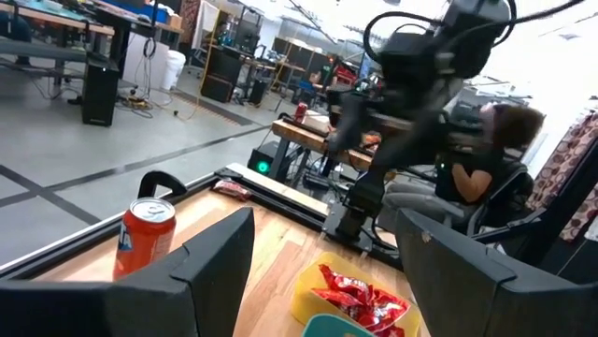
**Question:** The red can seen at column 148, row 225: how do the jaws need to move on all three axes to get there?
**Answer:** 20.2 cm left, 13.6 cm down, 23.3 cm forward

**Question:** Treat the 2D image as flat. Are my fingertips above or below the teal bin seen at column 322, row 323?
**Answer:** above

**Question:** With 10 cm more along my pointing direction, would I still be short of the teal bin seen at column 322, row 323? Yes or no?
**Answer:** yes

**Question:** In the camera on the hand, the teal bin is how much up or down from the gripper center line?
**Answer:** 25.9 cm down

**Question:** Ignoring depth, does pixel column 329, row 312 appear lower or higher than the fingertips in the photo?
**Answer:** lower

